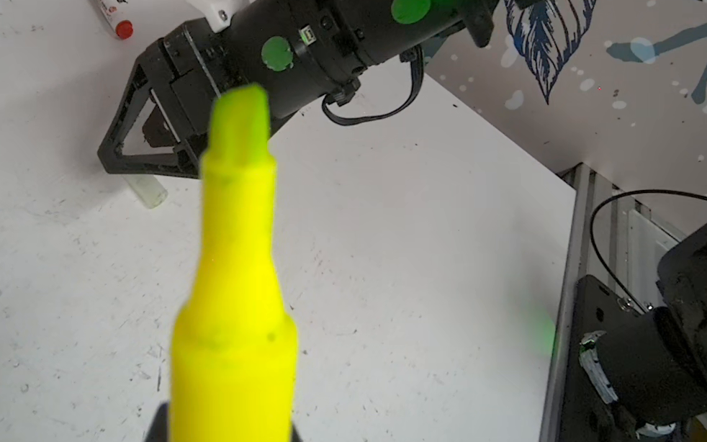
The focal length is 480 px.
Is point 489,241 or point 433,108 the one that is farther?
point 433,108

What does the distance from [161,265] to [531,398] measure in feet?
0.92

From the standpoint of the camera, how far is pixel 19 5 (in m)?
0.33

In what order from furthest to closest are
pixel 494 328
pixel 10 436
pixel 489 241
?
pixel 489 241
pixel 494 328
pixel 10 436

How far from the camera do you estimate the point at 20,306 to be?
22.9cm

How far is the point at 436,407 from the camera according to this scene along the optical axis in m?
0.36

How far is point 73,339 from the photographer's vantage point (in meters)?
0.24

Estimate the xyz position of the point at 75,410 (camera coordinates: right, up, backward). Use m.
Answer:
(-0.134, -0.088, -0.225)

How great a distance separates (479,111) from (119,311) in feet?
1.88

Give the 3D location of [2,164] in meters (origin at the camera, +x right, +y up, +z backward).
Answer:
(-0.216, 0.030, -0.258)

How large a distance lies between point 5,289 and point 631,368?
1.371ft

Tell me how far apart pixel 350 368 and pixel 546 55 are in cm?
47.5

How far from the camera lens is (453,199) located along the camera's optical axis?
1.664ft

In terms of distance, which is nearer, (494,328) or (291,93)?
(291,93)

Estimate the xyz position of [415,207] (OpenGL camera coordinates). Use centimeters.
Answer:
(4.9, 1.3, -46.7)

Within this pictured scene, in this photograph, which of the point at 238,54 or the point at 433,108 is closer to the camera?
the point at 238,54

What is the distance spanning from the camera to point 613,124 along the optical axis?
26.24 inches

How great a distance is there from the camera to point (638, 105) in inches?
25.42

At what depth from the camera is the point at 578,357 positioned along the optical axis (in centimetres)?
45.6

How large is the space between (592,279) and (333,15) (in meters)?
0.40

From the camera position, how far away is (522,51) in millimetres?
655

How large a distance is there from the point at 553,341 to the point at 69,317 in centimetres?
37.8

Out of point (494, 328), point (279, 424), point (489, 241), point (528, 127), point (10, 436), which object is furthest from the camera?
point (528, 127)
